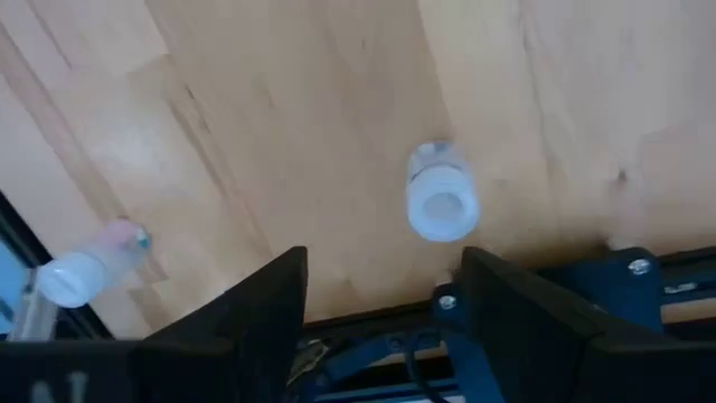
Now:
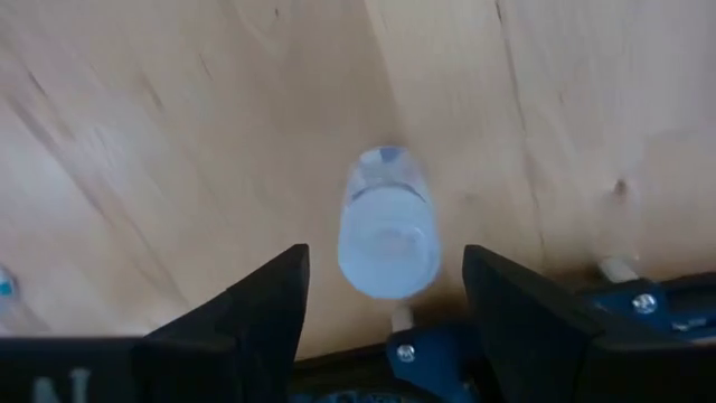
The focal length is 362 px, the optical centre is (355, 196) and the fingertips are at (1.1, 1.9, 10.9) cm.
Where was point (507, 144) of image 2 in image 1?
[530, 139]
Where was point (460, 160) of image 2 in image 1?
[494, 151]
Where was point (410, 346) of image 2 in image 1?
[449, 296]
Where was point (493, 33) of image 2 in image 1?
[517, 41]
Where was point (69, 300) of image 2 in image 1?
[186, 255]
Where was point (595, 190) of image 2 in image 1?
[601, 178]
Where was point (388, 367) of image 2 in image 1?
[432, 314]
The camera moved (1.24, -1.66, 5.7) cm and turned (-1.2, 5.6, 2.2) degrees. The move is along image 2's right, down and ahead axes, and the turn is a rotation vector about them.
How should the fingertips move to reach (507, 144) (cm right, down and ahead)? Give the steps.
Same point in image 1: (530, 139)
Lens distortion: small, but the point shifts too little to triangulate reliably
Depth ≈ 15.5 cm
Right of the camera = (x − centre x) × depth ÷ focal length = (507 − 355) × 15.5 ÷ 362 = 6.5 cm
Down from the camera = (y − centre y) × depth ÷ focal length = (144 − 196) × 15.5 ÷ 362 = -2.2 cm
Offset = (right, down, depth) − fingertips = (6.5, -2.2, 15.5) − (1.1, 1.9, 10.9) = (5.4, -4.1, 4.6) cm
Between the fingers? no
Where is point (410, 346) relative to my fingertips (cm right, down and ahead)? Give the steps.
Same point in image 1: (449, 296)
Lens distortion: small
Corrected for the turn = (449, 296) rotated by (1.2, -5.6, -2.2) degrees = (415, 283)
Shift in y = 283 − 346 = -63 px
Pixels from centre = 283 − 196 = 87 px
Depth = (focal length × move down − pixels from centre × move ahead) ÷ shift = (362 × (-1.66) − 87 × 5.7) ÷ (-63) = (-600.92 − 495.9) ÷ (-63) = -1096.82 ÷ (-63) = 17.4 cm
Right of the camera = (x − centre x) × depth ÷ focal length = (410 − 355) × 17.4 ÷ 362 = 2.6 cm
Down from the camera = (y − centre y) × depth ÷ focal length = (346 − 196) × 17.4 ÷ 362 = 7.2 cm
Offset = (right, down, depth) − fingertips = (2.6, 7.2, 17.4) − (1.1, 1.9, 10.9) = (1.5, 5.3, 6.5) cm
Between the fingers? no
